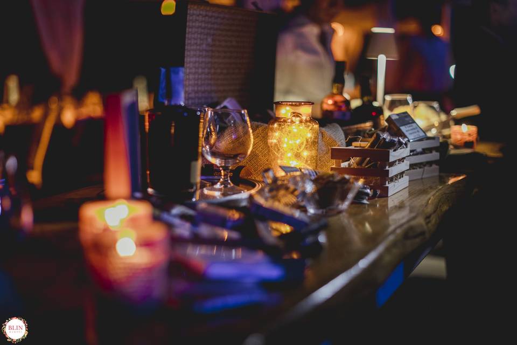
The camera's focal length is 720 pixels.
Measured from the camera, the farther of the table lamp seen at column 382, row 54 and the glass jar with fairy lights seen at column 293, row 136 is the table lamp.
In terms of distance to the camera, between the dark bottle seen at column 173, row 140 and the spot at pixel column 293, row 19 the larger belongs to the spot at pixel column 293, row 19.
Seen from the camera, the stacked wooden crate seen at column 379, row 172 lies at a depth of 1.58 meters.
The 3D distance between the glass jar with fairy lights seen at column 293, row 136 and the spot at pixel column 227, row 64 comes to 0.52 meters.
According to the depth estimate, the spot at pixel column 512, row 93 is 3.40 meters from the camera.
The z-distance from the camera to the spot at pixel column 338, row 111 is 2.07 meters.
